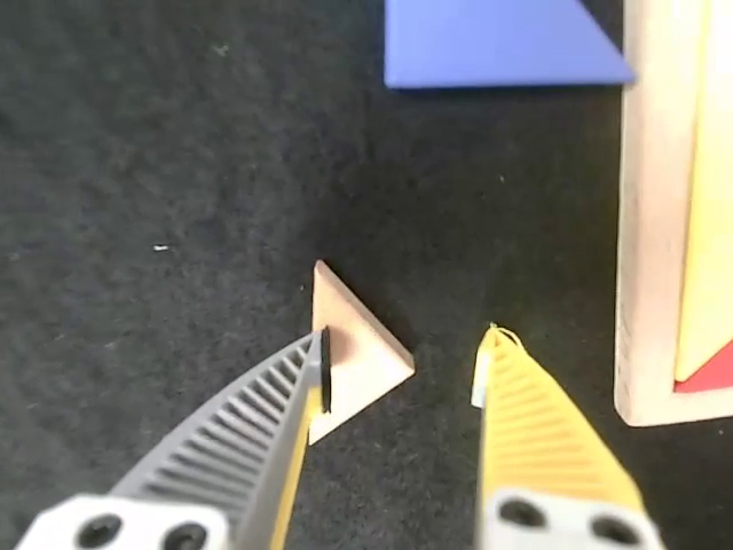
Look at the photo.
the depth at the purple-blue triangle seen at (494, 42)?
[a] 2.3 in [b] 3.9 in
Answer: b
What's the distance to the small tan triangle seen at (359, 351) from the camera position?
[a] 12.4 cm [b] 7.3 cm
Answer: a
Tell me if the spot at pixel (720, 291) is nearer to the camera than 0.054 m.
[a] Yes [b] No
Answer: b
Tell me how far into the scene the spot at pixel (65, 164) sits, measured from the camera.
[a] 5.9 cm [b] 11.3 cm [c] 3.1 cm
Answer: b
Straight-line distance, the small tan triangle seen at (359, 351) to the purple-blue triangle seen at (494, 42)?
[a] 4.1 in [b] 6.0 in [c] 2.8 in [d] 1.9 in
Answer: c
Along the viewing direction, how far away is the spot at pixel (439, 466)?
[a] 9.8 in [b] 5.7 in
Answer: b
